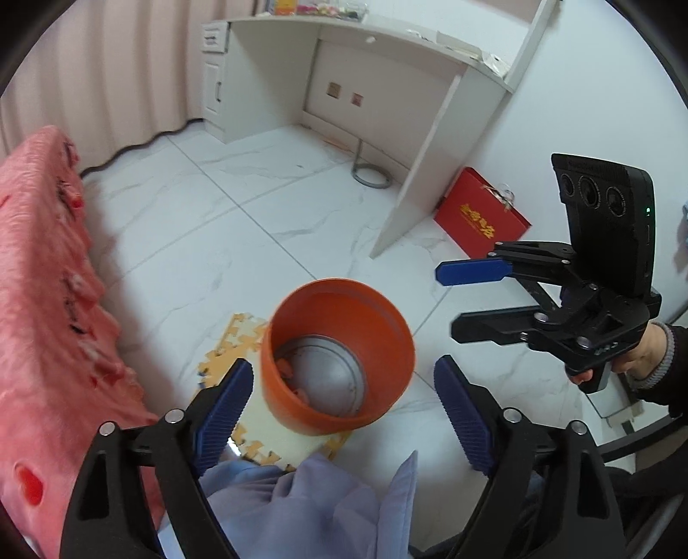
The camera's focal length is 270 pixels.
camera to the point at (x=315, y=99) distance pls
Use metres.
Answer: 1.260 m.
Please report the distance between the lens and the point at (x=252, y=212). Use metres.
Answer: About 0.942 m from the camera.
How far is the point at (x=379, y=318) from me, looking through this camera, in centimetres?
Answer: I'd estimate 46.0 cm.
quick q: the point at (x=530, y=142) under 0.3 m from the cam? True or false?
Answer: false
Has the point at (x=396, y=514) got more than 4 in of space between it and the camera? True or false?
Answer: true
